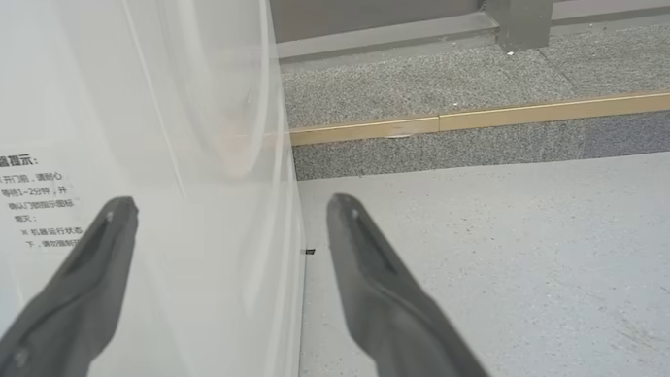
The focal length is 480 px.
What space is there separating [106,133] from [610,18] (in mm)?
1146

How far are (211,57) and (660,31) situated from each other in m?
1.04

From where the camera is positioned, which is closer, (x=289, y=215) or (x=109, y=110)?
(x=109, y=110)

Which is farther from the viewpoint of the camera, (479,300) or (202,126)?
(479,300)

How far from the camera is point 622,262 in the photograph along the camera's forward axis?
755 mm

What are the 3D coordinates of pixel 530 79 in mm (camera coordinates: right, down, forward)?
(356, -206, 963)

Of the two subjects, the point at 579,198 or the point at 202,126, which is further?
the point at 579,198

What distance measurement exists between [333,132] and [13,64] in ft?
2.54

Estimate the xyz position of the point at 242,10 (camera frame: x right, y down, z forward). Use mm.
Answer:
(-83, -162, 416)

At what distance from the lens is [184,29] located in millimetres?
254

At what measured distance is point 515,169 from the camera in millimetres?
942

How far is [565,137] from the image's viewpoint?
927 mm

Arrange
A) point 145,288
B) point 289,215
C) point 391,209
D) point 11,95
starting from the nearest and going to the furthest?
1. point 11,95
2. point 145,288
3. point 289,215
4. point 391,209

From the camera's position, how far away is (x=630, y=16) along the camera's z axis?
1061 mm

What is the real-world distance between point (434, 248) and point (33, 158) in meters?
0.69

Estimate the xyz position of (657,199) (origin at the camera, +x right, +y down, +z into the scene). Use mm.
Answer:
(493, 14, 854)

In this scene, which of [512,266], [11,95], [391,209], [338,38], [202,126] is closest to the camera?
[11,95]

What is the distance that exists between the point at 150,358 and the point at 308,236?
0.60m

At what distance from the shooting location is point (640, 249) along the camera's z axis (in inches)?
30.48

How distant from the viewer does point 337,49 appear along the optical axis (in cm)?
104.7

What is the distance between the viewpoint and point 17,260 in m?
0.20

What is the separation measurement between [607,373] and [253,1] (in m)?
0.57

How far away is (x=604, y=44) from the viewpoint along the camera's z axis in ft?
3.35
